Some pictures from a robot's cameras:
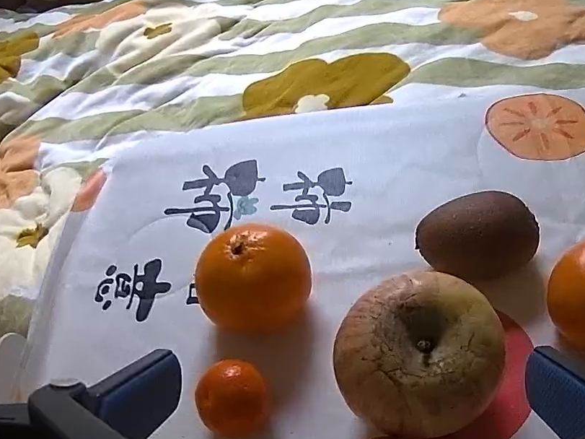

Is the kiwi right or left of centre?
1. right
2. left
1. right
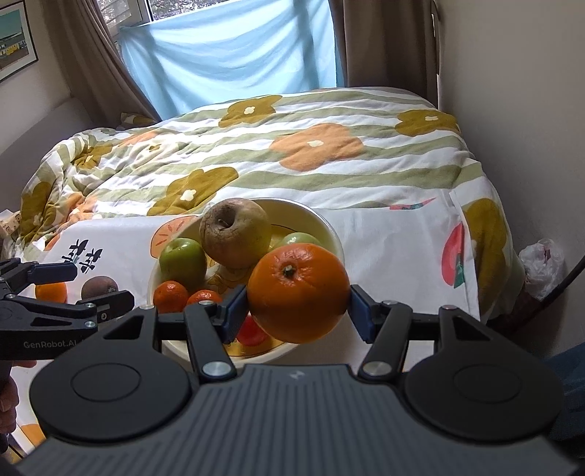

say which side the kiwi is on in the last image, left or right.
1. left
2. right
1. left
